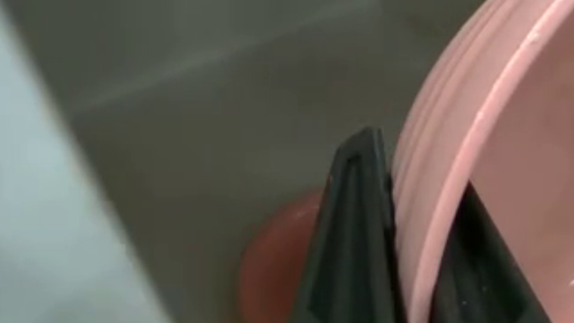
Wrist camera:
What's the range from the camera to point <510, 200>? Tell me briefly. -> 6 inches, roughly.
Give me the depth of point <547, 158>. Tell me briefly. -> It's about 6 inches away.
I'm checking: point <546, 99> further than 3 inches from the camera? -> Yes
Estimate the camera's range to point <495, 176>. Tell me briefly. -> About 6 inches from the camera.
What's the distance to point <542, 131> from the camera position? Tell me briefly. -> It's about 6 inches away.
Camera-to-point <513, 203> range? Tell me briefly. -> 6 inches, roughly.
